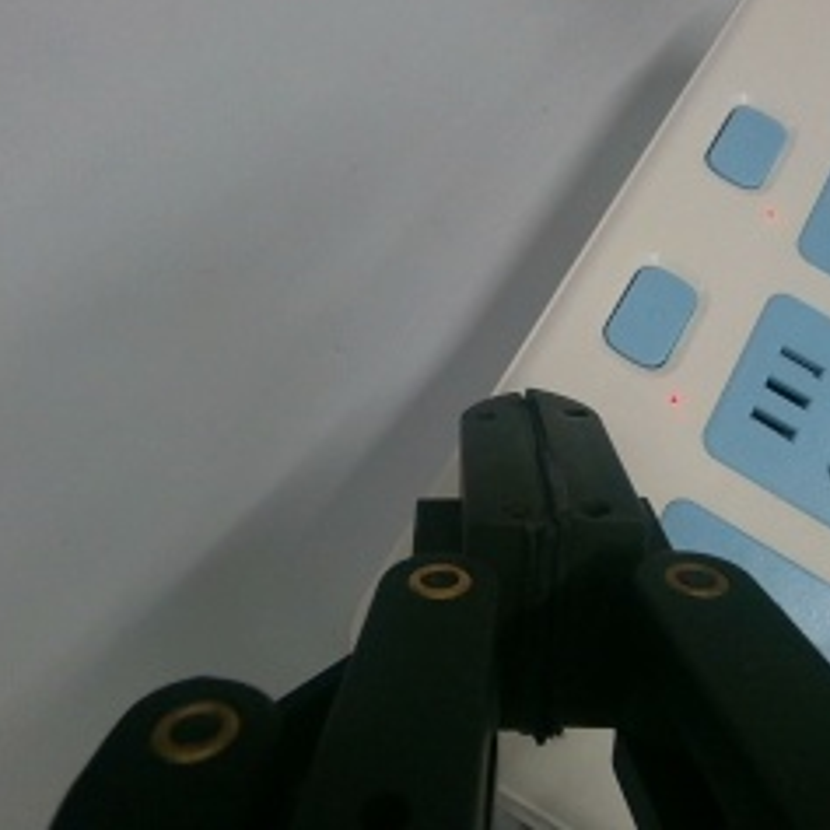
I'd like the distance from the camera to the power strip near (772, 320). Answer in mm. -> 129 mm
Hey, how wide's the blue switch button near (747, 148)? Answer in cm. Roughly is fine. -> 1 cm
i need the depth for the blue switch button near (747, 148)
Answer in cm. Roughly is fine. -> 14 cm
